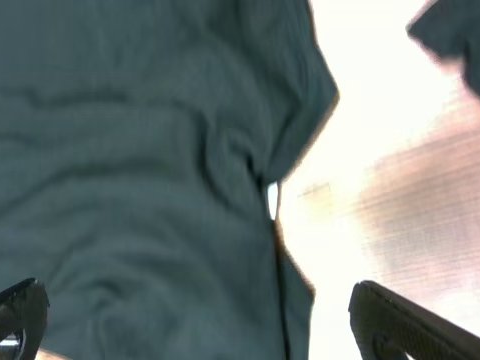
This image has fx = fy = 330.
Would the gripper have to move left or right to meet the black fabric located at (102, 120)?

left

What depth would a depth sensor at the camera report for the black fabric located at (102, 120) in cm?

around 29.0 cm

